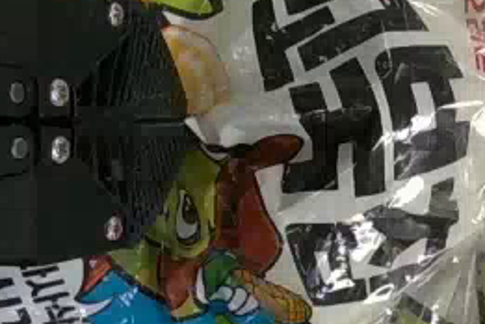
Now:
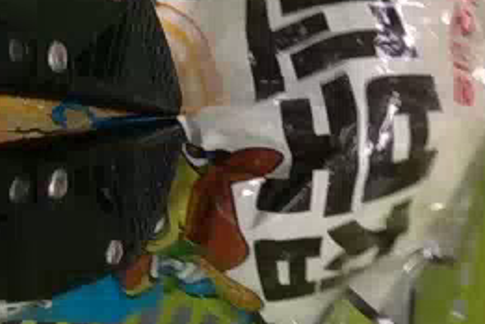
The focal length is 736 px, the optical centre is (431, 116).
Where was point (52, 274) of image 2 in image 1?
on the gripper
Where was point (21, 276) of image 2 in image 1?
on the gripper
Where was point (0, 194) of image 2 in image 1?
on the gripper
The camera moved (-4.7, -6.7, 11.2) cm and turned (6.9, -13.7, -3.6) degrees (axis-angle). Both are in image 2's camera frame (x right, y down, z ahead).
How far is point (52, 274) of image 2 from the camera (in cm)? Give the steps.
Match in image 1: it moves with the camera, so can't triangulate
Depth ≈ 13.2 cm
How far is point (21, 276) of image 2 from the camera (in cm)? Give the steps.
Match in image 1: it moves with the camera, so can't triangulate
Depth ≈ 12.5 cm
